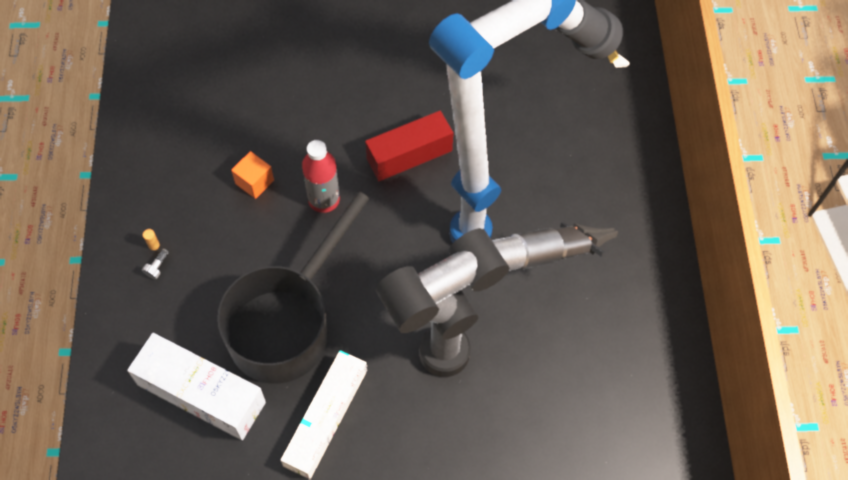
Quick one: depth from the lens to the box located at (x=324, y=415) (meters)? 1.70 meters
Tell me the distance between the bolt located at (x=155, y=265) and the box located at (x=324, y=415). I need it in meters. 0.40 meters
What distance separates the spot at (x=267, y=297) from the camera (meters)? 1.82 meters
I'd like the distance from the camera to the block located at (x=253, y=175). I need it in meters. 1.88 meters
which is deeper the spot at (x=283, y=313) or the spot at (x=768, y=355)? the spot at (x=283, y=313)
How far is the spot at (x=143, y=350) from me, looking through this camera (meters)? 1.70 meters
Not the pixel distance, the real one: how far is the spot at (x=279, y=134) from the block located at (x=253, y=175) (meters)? 0.13 meters
